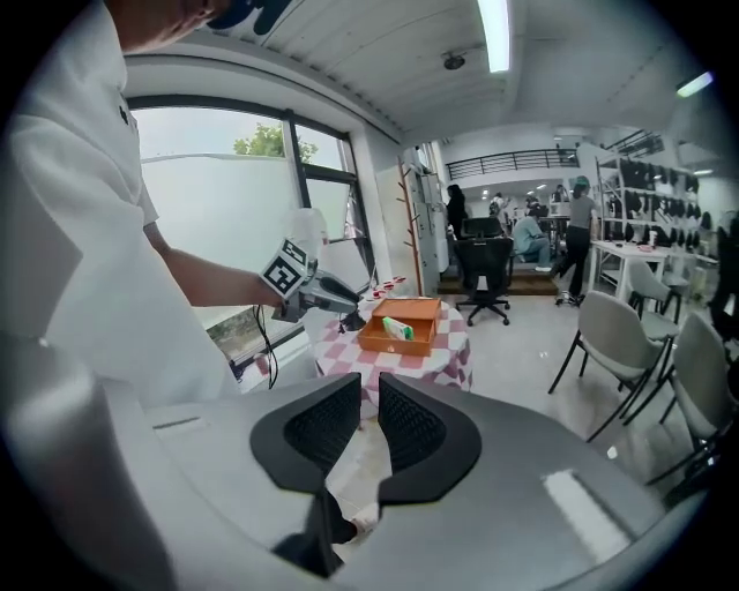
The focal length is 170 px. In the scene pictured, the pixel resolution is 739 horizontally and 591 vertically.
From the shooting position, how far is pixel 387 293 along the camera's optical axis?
1855mm

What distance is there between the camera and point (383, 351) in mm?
541

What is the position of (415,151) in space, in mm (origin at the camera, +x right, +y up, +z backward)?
(992, 3040, -3251)

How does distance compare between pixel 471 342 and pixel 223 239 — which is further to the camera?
pixel 471 342

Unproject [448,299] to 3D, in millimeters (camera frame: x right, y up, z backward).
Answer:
(1103, -160, -2347)

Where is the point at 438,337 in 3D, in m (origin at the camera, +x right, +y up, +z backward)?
(0.225, -0.165, -0.549)

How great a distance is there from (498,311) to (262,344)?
2294 millimetres

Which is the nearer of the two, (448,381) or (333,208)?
(448,381)

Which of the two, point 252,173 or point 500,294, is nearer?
point 252,173

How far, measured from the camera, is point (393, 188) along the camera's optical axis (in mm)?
1902

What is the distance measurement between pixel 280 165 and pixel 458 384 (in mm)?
2016

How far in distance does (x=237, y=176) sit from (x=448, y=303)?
2.69 meters

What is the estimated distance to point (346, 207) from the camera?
2.13 m

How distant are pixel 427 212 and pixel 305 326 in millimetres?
2164

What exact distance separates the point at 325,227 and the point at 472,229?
116.1cm

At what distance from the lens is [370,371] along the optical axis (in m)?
0.48

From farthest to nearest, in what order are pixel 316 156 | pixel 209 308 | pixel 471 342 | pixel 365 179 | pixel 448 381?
1. pixel 365 179
2. pixel 316 156
3. pixel 471 342
4. pixel 209 308
5. pixel 448 381

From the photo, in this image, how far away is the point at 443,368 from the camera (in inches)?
17.47

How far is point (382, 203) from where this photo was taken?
2061 mm

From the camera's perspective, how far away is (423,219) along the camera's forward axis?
2160 mm

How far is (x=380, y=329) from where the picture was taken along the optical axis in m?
0.65

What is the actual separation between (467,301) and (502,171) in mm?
5433

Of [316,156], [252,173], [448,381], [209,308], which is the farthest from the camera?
[316,156]
